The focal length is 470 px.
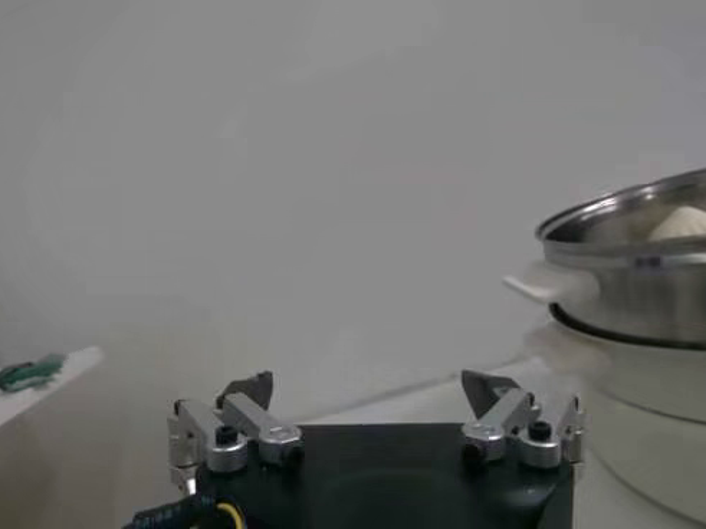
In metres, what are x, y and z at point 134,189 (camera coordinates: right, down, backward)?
(-0.306, -0.106, -0.654)

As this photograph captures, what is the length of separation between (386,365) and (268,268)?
0.741 feet

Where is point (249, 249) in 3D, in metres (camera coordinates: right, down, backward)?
(-0.148, -0.021, -0.672)

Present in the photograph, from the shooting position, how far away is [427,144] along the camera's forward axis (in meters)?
0.653

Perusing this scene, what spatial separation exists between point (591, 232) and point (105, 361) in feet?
2.220

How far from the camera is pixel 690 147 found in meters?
0.656

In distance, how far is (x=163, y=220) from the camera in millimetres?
662

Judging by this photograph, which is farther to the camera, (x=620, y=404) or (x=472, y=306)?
(x=472, y=306)

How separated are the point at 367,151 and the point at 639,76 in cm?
37.9

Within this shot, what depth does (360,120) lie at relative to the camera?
2.116 feet

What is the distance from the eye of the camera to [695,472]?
325mm

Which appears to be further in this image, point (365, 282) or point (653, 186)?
point (365, 282)

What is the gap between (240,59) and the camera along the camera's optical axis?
628 mm

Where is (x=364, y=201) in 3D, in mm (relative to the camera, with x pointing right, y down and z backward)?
(15, -87, -664)

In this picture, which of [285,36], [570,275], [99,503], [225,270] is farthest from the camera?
[99,503]

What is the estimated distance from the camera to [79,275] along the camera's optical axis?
67.3 centimetres

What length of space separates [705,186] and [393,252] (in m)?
0.364

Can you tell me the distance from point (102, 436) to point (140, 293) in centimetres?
24.1

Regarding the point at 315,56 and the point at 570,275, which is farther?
the point at 315,56

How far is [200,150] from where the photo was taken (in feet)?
2.120

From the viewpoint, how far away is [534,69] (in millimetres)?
639

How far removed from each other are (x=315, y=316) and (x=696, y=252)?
49.1cm

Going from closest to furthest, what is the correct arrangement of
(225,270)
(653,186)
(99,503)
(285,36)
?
(653,186) → (285,36) → (225,270) → (99,503)
